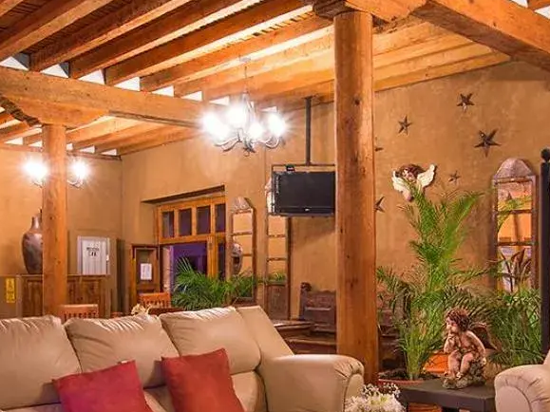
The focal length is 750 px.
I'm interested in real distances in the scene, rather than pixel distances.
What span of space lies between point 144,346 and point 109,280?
8337mm

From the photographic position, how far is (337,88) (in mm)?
4621

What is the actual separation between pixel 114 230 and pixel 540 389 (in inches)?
371

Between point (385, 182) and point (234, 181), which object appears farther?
point (234, 181)

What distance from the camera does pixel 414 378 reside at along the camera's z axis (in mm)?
4759

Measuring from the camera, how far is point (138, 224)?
11758mm

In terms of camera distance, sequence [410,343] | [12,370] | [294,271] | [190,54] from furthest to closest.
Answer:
1. [294,271]
2. [190,54]
3. [410,343]
4. [12,370]

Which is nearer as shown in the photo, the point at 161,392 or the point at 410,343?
the point at 161,392

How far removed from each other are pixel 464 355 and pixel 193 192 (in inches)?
282

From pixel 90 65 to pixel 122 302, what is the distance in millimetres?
5630

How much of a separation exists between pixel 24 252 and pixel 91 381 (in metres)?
7.75

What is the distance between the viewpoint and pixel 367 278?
4399mm

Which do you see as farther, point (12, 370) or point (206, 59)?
point (206, 59)

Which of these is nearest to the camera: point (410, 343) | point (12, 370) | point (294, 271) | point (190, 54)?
point (12, 370)

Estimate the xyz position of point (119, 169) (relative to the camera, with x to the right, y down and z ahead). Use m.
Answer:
(-2.47, -0.53, 12.18)

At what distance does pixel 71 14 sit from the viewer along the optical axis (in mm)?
5978

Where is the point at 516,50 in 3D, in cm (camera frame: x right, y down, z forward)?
(187, -117, 598)

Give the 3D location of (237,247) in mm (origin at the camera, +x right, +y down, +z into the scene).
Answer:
(-493, 571, 9864)

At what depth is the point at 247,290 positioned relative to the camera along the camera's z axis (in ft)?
30.7

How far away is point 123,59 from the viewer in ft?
24.8

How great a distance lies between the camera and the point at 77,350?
3.52m

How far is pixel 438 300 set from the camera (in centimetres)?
492

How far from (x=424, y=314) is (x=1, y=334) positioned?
271 cm
